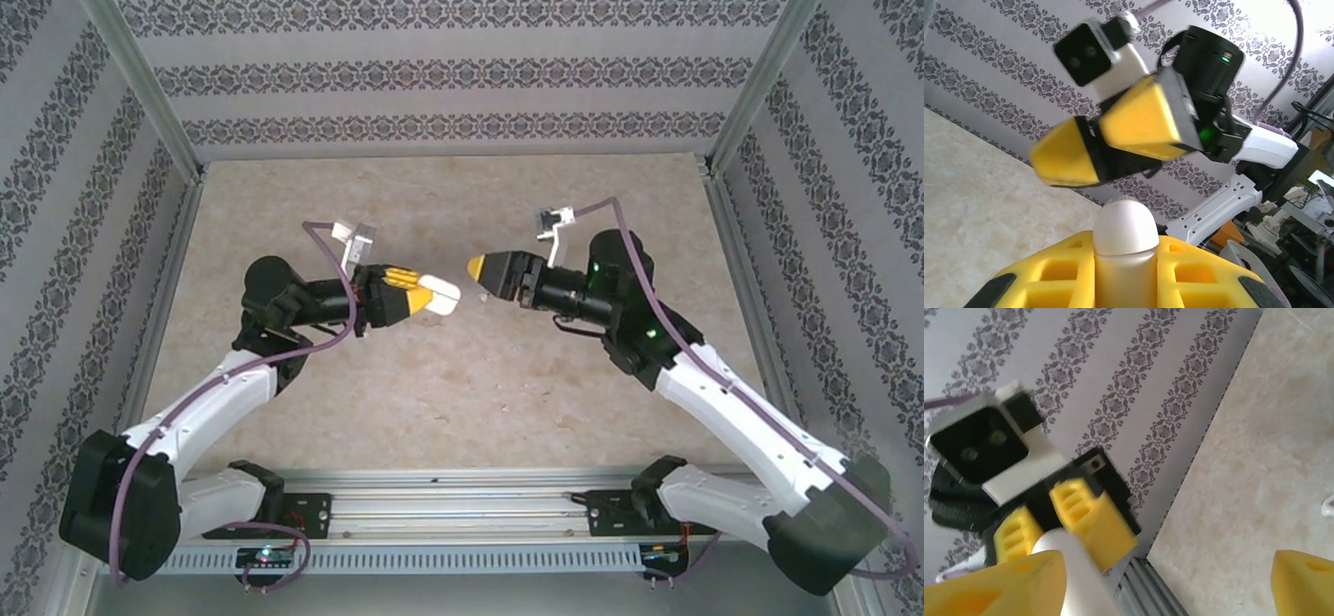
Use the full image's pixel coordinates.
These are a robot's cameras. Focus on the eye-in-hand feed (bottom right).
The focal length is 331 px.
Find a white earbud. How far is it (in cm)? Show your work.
Pixel: (1331, 505)
Edge pixels: (1331, 494), (1331, 516)
Apparent size = 516 − 494 = 22 px
Actual size ≈ 2.8 cm
Depth = focal length × actual size ÷ apparent size = 331 × 2.8 ÷ 22 = 42.1 cm
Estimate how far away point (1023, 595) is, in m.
0.068
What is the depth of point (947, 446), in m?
0.179
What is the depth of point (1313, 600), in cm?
6.9
